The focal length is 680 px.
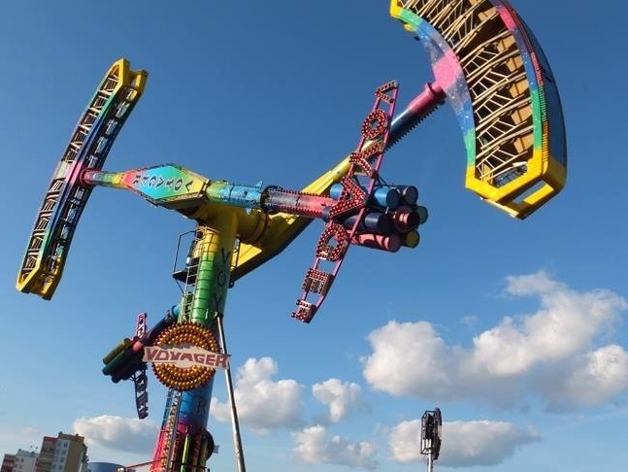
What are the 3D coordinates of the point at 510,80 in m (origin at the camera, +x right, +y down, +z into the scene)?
(7.05, -5.60, 24.19)

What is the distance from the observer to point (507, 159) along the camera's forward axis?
2356 cm

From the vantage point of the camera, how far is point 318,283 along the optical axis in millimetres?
26445

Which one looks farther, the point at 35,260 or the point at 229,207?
the point at 35,260

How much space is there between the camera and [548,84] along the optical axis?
920 inches

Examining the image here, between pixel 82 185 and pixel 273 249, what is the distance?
41.3 ft

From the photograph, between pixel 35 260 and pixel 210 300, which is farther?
pixel 35 260

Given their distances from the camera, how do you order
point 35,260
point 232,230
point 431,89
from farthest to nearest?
point 35,260 → point 232,230 → point 431,89

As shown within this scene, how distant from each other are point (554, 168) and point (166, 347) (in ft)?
43.8

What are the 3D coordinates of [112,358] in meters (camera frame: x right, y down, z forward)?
(-11.83, 7.19, 40.40)

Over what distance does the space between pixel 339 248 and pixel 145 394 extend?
75.3 feet

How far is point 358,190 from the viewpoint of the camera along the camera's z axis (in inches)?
1030

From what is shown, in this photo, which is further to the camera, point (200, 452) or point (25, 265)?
point (25, 265)

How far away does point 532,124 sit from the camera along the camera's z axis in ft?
75.8

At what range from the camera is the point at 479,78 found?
83.7 feet

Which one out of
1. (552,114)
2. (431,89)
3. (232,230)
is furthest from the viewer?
(232,230)

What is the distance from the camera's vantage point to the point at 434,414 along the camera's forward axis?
69.3 ft

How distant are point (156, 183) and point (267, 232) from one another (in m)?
6.04

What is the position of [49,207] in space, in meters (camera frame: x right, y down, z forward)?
(-15.64, -1.70, 40.56)

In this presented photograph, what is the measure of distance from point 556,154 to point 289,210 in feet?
37.1

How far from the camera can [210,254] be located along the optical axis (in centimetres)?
3152

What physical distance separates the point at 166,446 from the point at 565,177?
48.6 feet

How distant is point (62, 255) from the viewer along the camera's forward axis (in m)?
39.8
